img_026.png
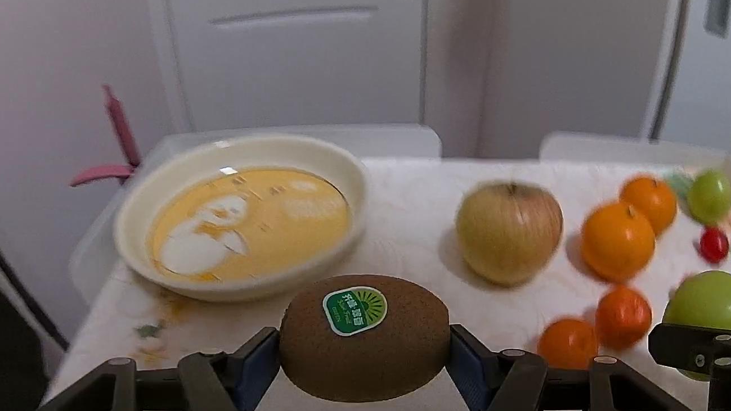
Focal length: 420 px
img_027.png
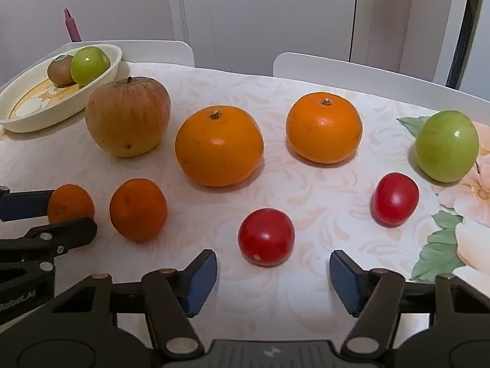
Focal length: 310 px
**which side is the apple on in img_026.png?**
right

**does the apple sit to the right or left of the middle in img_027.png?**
left

